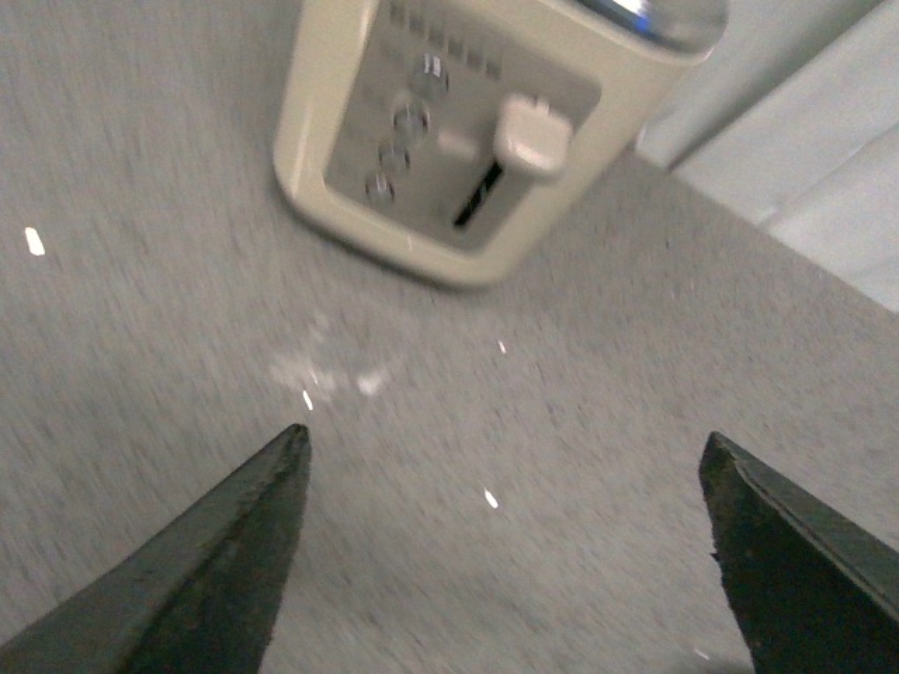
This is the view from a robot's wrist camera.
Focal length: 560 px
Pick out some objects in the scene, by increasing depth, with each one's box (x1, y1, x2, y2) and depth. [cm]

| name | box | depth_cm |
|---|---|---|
| beige toaster | [274, 0, 726, 286] | 22.3 |
| white curtain | [638, 0, 899, 310] | 43.5 |

